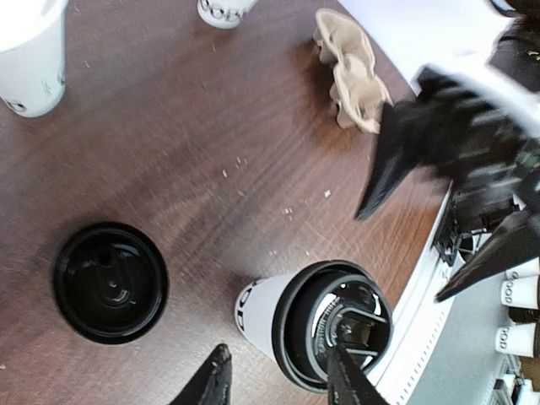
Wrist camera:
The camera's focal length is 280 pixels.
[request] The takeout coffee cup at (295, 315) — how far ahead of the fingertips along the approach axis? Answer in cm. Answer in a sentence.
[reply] Measured along the approach axis, the fingertips are short of the takeout coffee cup at (295, 315) by 5.2 cm.
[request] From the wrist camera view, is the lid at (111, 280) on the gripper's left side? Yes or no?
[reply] yes
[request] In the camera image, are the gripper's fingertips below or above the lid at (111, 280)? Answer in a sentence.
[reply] The gripper's fingertips appear below the lid at (111, 280) in the camera image.
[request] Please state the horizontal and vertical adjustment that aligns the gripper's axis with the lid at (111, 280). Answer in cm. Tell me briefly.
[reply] Go 12.9 cm to the left and 3.9 cm down.
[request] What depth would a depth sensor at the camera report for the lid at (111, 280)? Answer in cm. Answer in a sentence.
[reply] Relative to the camera, the lid at (111, 280) sits at a depth of 18.8 cm.
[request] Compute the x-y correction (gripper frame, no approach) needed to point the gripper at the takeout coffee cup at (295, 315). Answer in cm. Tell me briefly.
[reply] Shift 0.8 cm to the right and 3.0 cm down.
